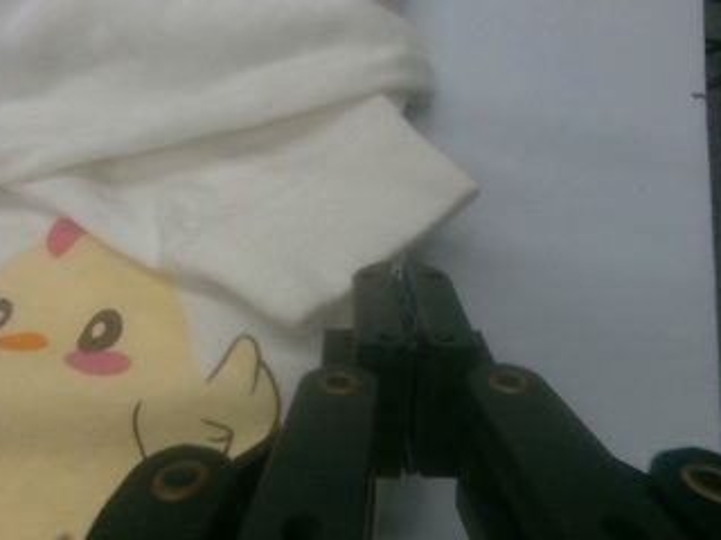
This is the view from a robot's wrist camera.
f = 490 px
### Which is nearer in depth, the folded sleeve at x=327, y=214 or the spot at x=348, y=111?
That's the folded sleeve at x=327, y=214.

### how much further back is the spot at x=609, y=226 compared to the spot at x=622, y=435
The gap is 2.0cm.

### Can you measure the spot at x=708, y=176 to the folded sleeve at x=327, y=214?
roughly 11.3cm

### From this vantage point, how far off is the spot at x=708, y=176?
Looks like 14.4cm.

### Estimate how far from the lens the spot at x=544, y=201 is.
Close to 14.1cm.

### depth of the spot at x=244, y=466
Looks like 5.7cm.

